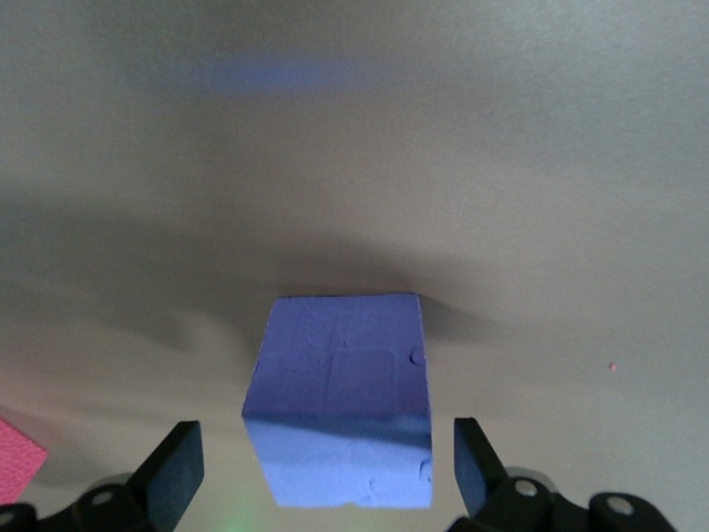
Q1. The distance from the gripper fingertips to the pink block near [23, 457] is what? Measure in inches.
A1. around 8 in

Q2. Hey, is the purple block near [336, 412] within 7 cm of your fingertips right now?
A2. yep

